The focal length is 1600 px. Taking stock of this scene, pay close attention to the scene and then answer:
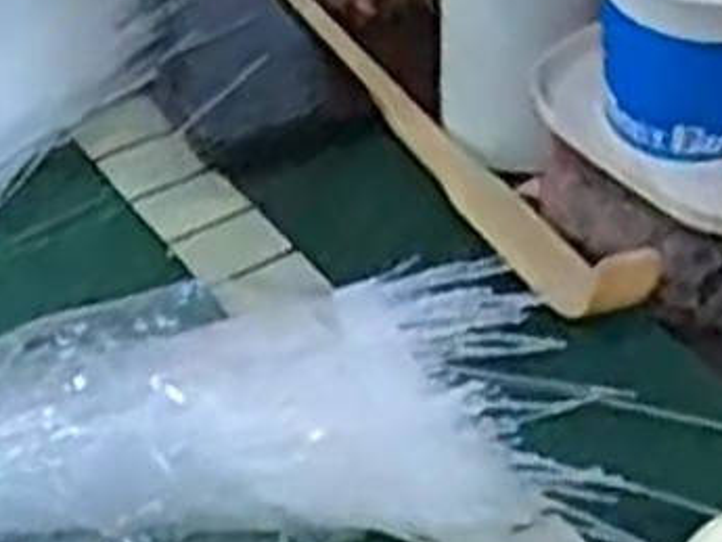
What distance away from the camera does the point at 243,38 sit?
0.69 meters

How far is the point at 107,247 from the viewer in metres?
0.60

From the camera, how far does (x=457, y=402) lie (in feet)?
1.61

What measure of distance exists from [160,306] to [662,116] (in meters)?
0.18

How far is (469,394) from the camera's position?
0.49m

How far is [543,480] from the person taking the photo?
0.48 meters

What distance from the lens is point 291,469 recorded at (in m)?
0.48

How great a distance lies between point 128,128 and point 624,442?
10.13 inches

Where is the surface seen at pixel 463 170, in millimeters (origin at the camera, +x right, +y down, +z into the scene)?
(40, -39, 617)

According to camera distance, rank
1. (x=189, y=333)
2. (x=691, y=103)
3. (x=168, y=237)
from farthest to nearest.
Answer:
1. (x=168, y=237)
2. (x=691, y=103)
3. (x=189, y=333)

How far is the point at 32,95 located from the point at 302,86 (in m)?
0.11

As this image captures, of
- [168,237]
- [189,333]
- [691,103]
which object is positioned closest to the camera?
[189,333]

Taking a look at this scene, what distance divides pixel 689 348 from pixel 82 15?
308mm

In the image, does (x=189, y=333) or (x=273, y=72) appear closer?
(x=189, y=333)

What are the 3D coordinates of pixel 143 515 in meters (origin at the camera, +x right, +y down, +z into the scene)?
(-0.065, 0.073, 0.473)

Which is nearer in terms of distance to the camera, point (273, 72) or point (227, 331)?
point (227, 331)

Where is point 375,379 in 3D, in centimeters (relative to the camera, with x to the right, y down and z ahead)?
(0.4, 3.3, 48.5)

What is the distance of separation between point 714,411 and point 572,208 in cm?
9.6

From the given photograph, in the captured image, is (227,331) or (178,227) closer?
(227,331)

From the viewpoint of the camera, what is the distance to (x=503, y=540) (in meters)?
0.47

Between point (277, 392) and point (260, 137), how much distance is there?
0.662 ft

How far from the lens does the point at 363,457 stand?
0.47m

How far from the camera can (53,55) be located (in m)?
0.68
